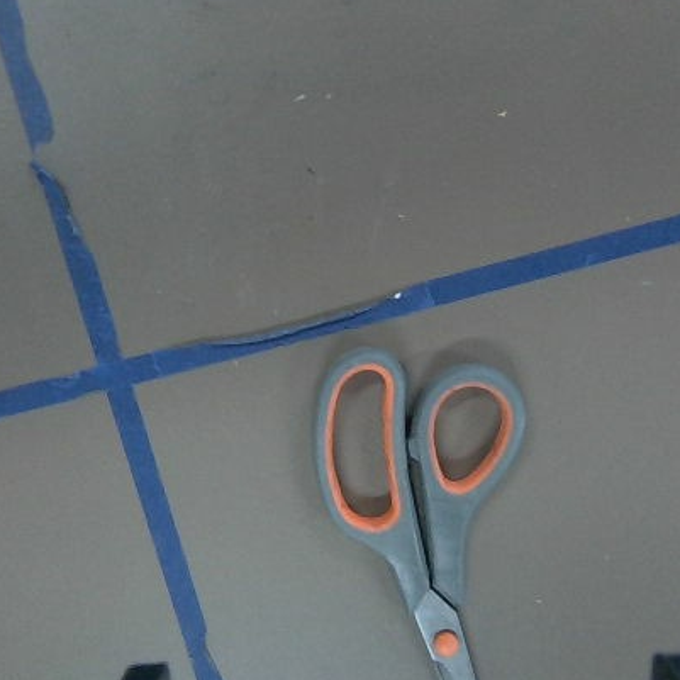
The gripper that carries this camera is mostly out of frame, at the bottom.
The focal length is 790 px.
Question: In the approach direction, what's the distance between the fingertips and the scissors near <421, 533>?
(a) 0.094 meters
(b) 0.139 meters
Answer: b

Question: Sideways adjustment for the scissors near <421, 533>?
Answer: 0.015 meters right

